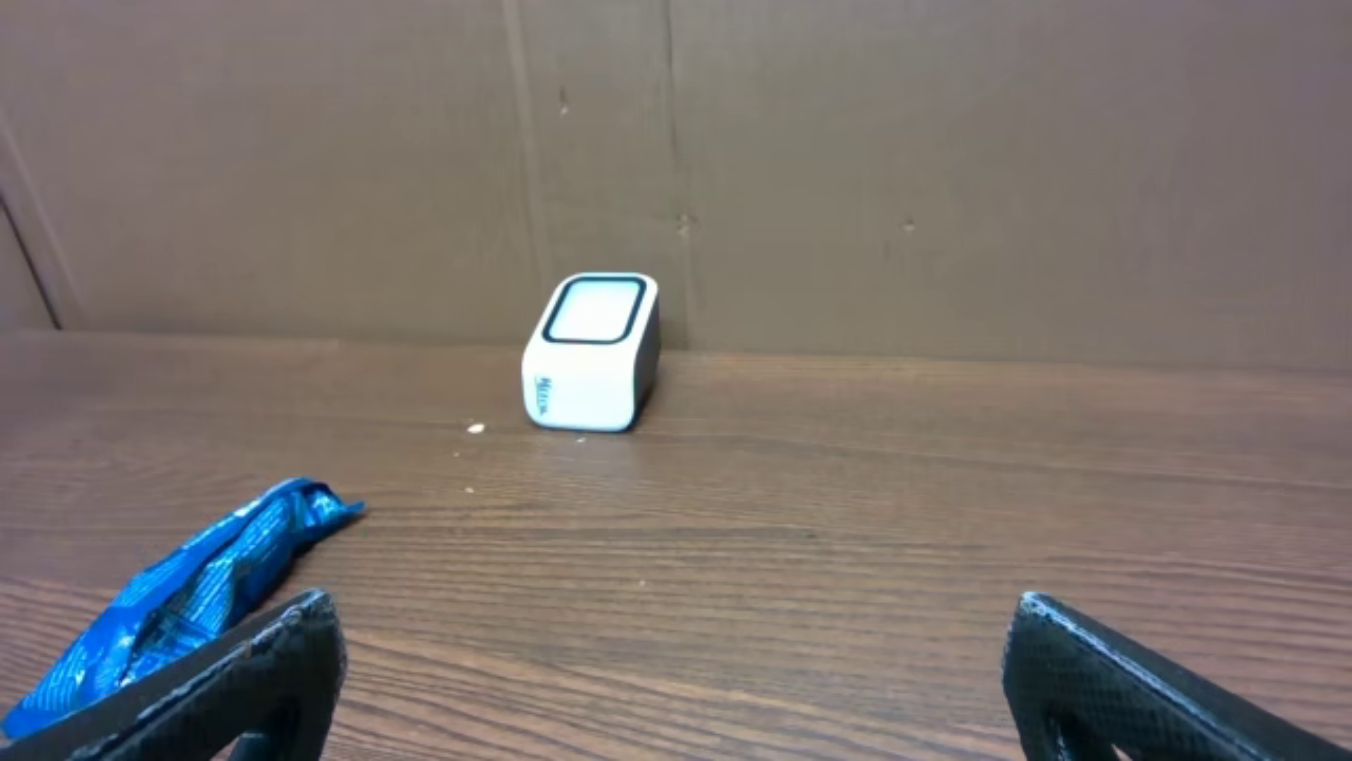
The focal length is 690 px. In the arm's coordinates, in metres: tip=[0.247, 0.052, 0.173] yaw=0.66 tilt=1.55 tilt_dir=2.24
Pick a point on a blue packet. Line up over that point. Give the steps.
Blue packet: pixel (199, 590)
Spot straight below the gripper: below the image
Offset right in the image ~ -0.251 m
Offset up in the image ~ 0.187 m
Image right, in the arm's axes = (cos(yaw), sin(yaw)) = (cos(0.66), sin(0.66)) = (0.790, 0.613)
Image up, in the arm's axes = (-sin(yaw), cos(yaw)) = (-0.613, 0.790)
Move = offset right * image right + offset up * image up = -0.251 * (0.790, 0.613) + 0.187 * (-0.613, 0.790) = (-0.313, -0.006) m
Goal = tip + move = (0.247, 0.052) + (-0.313, -0.006) = (-0.066, 0.046) m
Distance to move = sqrt((-0.313)**2 + (-0.006)**2) = 0.313 m
Already lined up (within 0.02 m)? 0.313 >= 0.02, so no
